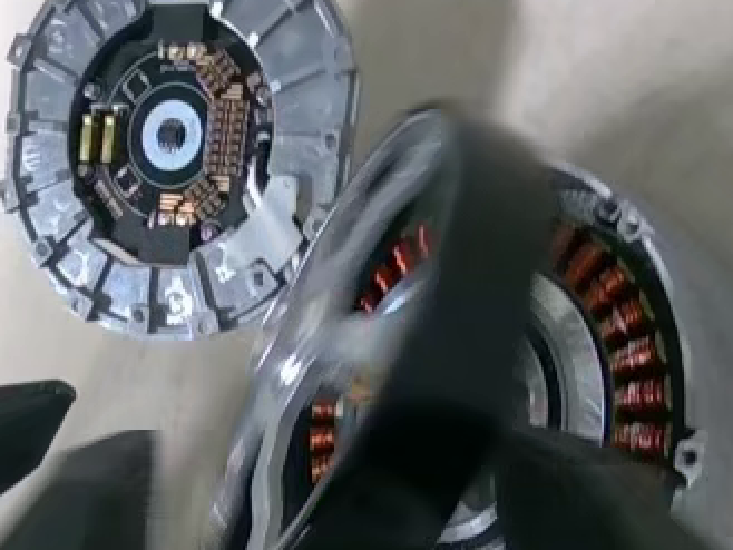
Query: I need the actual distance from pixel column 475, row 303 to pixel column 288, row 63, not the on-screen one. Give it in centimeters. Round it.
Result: 10 cm
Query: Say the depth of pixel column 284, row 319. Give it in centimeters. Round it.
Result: 17 cm
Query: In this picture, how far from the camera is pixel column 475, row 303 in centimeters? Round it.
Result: 11 cm
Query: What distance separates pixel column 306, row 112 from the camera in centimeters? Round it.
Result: 19 cm
